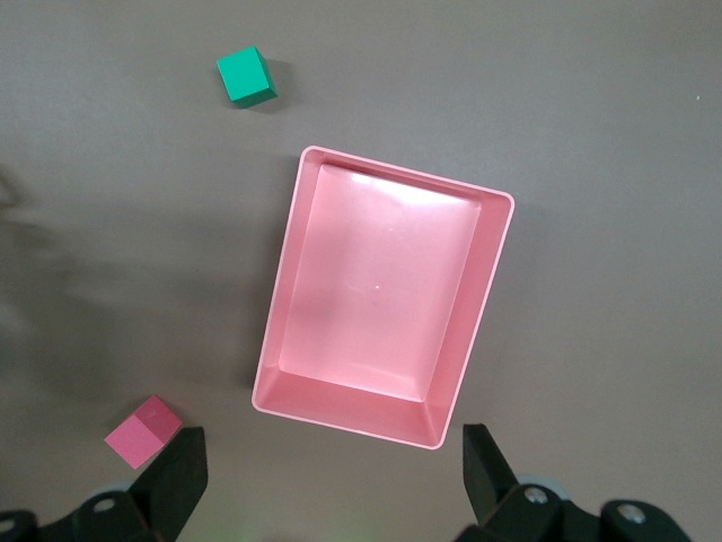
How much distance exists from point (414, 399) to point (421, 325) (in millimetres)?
111

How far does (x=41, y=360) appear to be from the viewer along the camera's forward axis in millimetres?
630

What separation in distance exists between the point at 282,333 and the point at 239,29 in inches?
15.54

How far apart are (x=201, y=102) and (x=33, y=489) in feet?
2.110

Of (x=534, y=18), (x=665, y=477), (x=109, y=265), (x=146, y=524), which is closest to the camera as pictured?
(x=146, y=524)

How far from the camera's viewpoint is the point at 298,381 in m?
0.614

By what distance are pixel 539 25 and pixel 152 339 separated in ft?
2.162

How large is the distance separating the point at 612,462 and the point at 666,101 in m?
0.508

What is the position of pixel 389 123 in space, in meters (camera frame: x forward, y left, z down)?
(0.557, -0.033, -0.191)

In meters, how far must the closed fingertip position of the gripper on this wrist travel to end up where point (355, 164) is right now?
0.415

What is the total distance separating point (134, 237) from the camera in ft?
1.941

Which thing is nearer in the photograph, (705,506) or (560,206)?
(560,206)

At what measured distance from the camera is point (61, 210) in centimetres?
58.6

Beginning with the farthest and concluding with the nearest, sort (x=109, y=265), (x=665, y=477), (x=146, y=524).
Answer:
(x=665, y=477)
(x=109, y=265)
(x=146, y=524)

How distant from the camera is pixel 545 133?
556 mm

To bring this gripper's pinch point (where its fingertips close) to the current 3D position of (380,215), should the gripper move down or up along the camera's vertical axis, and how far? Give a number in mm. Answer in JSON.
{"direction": "up", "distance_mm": 136}

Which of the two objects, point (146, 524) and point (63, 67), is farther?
point (63, 67)

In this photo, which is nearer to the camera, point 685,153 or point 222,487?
point 685,153

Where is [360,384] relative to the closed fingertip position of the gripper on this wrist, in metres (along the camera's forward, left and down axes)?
(0.465, -0.006, 0.101)

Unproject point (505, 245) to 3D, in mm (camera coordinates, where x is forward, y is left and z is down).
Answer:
(585, -191, -37)

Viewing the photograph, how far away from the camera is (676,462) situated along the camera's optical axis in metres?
0.641

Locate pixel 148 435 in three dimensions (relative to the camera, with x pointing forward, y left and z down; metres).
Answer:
(0.587, 0.292, 0.220)

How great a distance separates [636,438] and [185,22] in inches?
33.06

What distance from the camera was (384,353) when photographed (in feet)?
2.026

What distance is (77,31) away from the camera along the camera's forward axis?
1.777 ft

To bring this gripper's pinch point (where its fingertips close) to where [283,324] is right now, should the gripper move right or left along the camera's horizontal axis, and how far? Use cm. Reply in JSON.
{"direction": "left", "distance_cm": 9.9}

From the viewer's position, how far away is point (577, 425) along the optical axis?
24.92 inches
